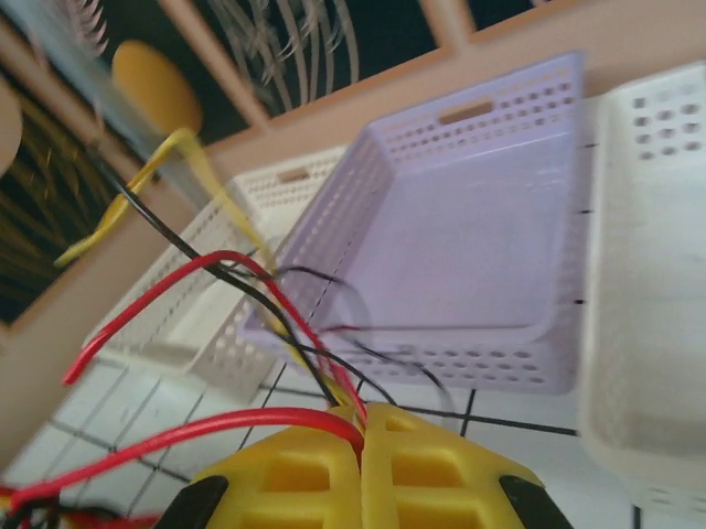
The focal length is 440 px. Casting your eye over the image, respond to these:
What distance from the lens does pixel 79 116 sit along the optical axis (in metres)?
0.755

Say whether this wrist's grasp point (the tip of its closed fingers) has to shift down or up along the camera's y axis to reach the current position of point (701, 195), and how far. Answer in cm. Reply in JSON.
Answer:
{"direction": "up", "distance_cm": 8.9}

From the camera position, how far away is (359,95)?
2.014 feet

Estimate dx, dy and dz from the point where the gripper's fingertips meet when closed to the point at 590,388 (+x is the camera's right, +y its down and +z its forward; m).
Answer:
(0.102, 0.018, 0.096)

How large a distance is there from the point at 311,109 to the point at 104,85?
403 millimetres

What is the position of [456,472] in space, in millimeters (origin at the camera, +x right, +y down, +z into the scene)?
(16, 32, 68)

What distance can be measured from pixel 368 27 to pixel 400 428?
0.565 meters

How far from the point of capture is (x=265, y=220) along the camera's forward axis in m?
0.703

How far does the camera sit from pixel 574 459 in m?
0.247

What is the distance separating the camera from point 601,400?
200 mm

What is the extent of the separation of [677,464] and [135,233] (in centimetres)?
85.1

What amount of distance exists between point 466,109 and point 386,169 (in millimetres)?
129

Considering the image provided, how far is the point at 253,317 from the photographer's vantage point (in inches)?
14.91

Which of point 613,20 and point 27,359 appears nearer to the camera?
point 613,20

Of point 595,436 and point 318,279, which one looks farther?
point 318,279

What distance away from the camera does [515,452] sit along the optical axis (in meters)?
0.266

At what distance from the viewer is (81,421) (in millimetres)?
569

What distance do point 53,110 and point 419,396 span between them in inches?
30.27

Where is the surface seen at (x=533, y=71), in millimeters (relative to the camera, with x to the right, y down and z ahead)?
(180, -197, 430)

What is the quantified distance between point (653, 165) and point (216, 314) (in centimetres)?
50.2

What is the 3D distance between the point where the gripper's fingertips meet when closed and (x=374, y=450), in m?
0.023

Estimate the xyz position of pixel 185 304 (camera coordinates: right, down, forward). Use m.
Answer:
(-0.240, 0.051, 0.626)

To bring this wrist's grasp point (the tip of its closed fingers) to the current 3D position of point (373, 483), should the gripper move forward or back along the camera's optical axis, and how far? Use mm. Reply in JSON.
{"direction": "back", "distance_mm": 31}

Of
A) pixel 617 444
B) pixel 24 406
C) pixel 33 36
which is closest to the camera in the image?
pixel 617 444

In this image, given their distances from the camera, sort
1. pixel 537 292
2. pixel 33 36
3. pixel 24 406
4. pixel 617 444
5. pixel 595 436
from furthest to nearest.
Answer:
1. pixel 33 36
2. pixel 24 406
3. pixel 537 292
4. pixel 617 444
5. pixel 595 436

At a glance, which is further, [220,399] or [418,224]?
[418,224]

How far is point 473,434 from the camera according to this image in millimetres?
288
